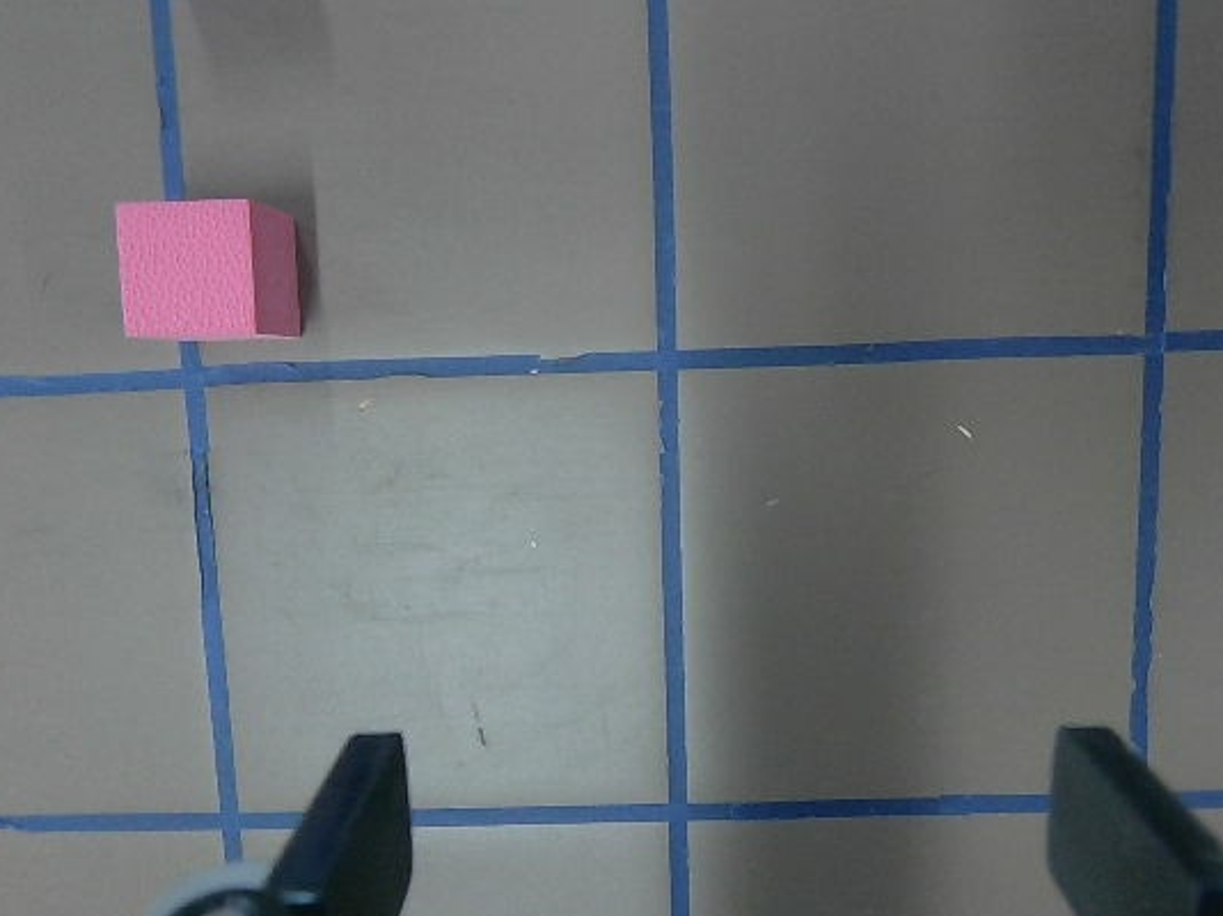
**gripper aperture needed for the pinkish-red block near x=207, y=269 in centimeters?**
Around 7.8 centimeters, I'd say.

**Estimate the distance from the camera to the pinkish-red block near x=207, y=269. (Unit: centimeters)**
That's 47.1 centimeters.

